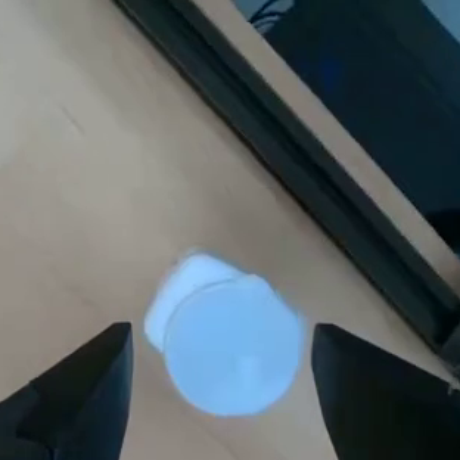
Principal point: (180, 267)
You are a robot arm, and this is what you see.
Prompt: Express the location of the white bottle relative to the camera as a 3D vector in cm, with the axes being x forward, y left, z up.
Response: (13.4, -1.3, -2.3)

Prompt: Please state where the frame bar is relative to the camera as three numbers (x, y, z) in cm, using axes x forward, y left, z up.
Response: (18.9, -4.7, 4.8)

